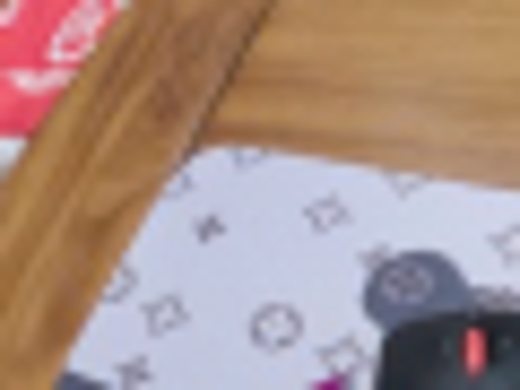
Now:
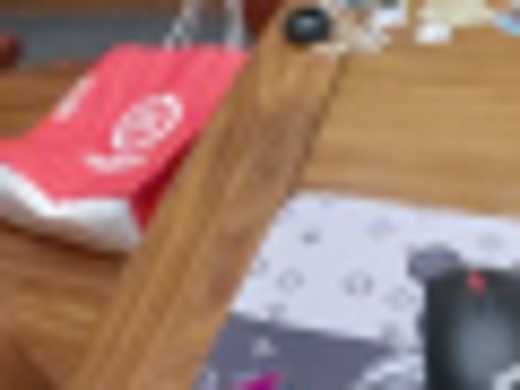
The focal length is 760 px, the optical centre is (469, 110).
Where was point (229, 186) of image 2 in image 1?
[106, 135]
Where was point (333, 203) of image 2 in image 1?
[256, 165]
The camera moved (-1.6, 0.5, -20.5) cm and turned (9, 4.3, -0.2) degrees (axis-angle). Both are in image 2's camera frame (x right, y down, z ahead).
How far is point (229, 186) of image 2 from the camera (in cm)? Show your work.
Same point in image 1: (106, 135)
Lens distortion: too large to triangulate
Depth ≈ 48.1 cm
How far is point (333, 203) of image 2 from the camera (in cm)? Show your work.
Same point in image 1: (256, 165)
Lens distortion: too large to triangulate
Depth ≈ 47.2 cm
